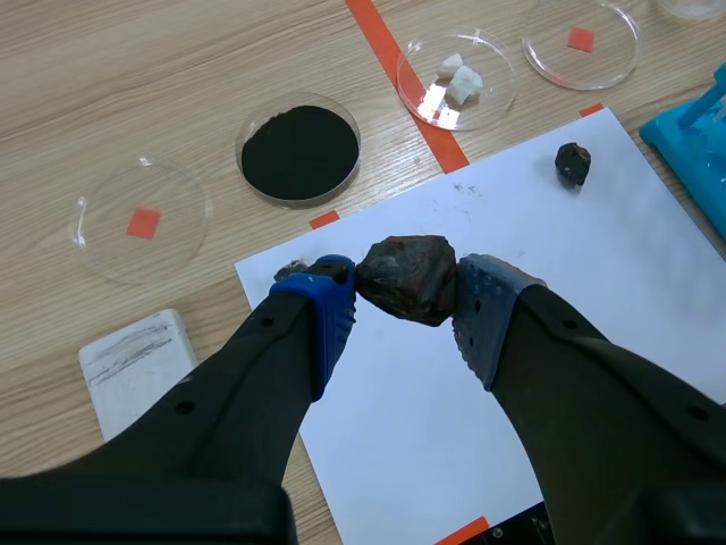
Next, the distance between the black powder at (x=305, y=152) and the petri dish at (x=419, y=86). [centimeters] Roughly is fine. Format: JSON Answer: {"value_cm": 10}
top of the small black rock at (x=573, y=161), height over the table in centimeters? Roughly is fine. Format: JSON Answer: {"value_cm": 2}
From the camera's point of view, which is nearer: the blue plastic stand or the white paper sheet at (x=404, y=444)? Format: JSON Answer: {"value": "white paper sheet"}
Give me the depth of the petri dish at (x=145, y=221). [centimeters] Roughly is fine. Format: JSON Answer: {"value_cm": 31}
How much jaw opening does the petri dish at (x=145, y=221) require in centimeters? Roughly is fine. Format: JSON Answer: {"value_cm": 9}
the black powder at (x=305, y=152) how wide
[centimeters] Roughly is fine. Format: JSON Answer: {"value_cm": 8}
